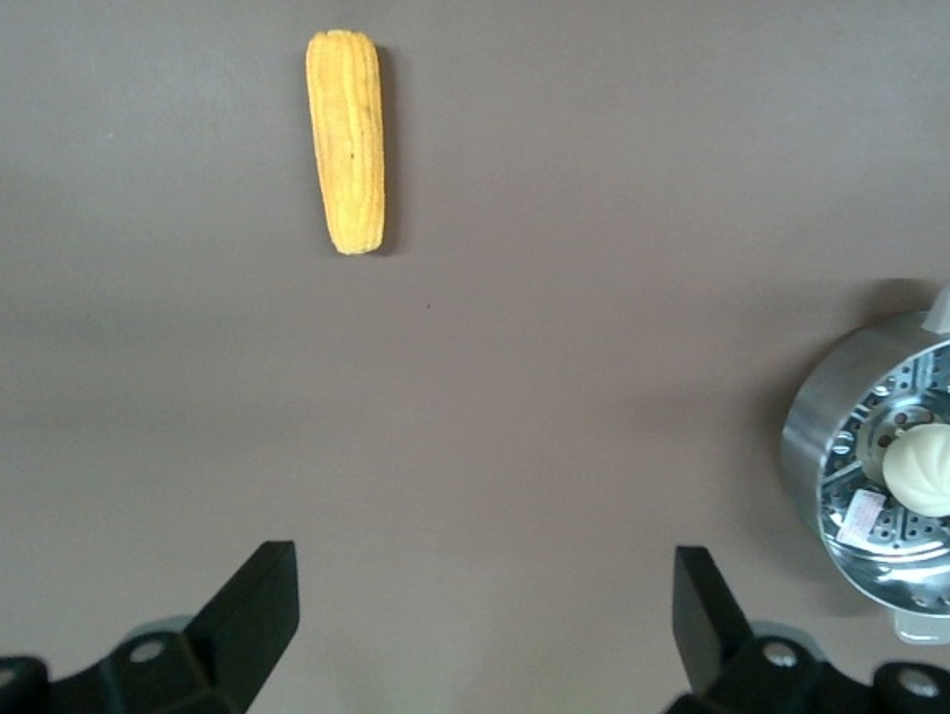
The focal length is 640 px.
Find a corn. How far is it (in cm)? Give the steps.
Location: (340, 58)
Endpoints: (338, 30), (359, 252)
Apparent size = sqrt((359 - 338)^2 + (252 - 30)^2) = 223 px
Physical size: about 15.5 cm
Distance = focal length * physical size / apparent size = 640 * 15.5 / 223 = 44.5 cm
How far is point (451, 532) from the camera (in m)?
0.578
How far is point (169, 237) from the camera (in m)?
0.509
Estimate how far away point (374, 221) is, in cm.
47.6
